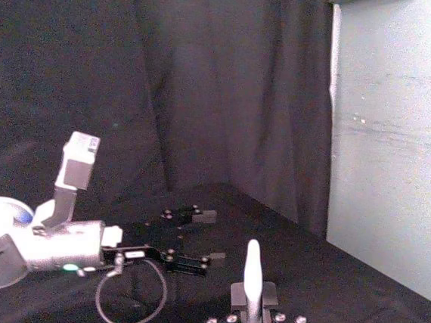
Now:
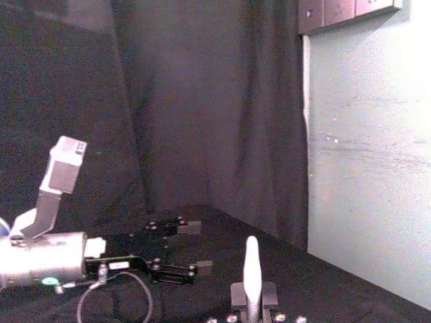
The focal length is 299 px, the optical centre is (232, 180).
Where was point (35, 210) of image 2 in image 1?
[53, 203]
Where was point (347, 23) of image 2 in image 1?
out of view
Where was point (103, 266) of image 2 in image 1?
[119, 255]
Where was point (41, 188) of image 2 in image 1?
[57, 184]
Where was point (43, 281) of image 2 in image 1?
[64, 266]
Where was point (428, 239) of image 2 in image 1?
out of view
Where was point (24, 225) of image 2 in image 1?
[44, 217]
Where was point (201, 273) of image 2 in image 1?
[214, 265]
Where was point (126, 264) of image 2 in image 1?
[142, 253]
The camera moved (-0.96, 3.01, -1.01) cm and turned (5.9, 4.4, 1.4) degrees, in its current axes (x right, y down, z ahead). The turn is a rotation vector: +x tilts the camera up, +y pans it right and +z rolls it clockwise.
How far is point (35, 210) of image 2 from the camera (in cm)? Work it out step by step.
Match in image 1: (53, 203)
Lens distortion: small
With the camera's turn undone = (53, 203) rotated by (-5.9, -4.4, -1.4) degrees = (18, 241)
Shift in y = 241 − 210 = 31 px
Pixels from centre = 241 − 180 = 61 px
Depth = (focal length × move down − pixels from centre × move ahead) / shift = (299 × 3.01 − 61 × (-1.01)) / 31 = (899.99 − (-61.61)) / 31 = 961.6 / 31 = 31.0 cm
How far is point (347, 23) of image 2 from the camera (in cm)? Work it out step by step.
Match in image 1: out of view, so can't triangulate
Estimated depth ≈ 73.9 cm
